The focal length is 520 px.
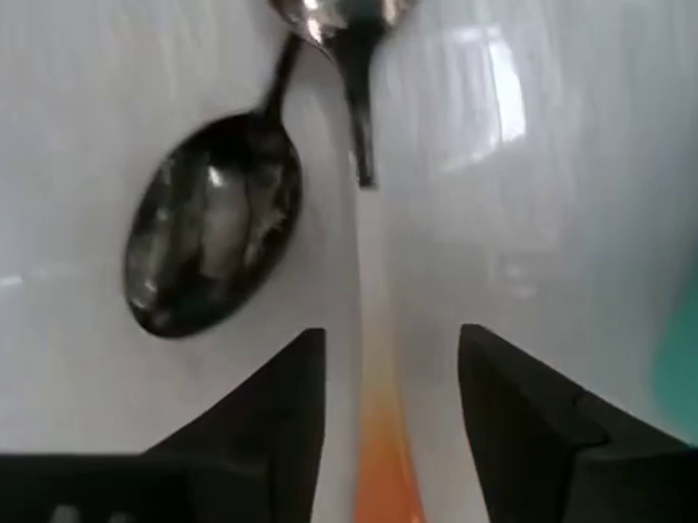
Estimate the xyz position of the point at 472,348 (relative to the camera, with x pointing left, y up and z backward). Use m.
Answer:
(-0.022, -0.016, -0.096)

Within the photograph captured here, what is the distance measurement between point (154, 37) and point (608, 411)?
0.409ft

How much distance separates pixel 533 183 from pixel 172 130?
90 millimetres

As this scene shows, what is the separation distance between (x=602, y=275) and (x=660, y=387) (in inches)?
1.27

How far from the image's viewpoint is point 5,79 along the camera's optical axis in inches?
5.07

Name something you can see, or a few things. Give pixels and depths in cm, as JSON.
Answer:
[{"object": "dark spoon", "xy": [211, 227], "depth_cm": 11.6}]

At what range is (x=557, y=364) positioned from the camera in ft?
0.435

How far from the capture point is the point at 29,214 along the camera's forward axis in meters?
0.133

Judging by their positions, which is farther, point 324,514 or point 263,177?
point 324,514

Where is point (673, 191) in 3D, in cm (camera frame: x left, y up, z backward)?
(-7.8, 1.7, -12.7)

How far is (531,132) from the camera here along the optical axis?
0.126 meters

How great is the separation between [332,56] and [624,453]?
0.094 metres

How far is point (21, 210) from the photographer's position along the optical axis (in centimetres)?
13.2

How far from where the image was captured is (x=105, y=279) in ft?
0.439

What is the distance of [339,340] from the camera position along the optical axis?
0.131 metres

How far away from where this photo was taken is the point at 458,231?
129 mm
